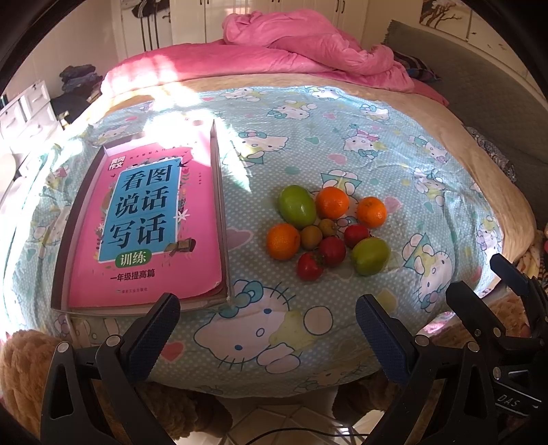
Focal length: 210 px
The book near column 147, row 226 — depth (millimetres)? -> 221 millimetres or so.
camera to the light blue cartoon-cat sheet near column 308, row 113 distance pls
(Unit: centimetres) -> It's roughly 40.8 centimetres from the lens.
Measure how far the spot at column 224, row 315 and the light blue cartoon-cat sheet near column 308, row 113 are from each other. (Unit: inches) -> 16.9 inches
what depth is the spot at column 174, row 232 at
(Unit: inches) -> It's 8.7 inches away.
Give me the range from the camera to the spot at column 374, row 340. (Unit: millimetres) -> Around 81 millimetres.
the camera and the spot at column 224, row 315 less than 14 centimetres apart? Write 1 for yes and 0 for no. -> 0
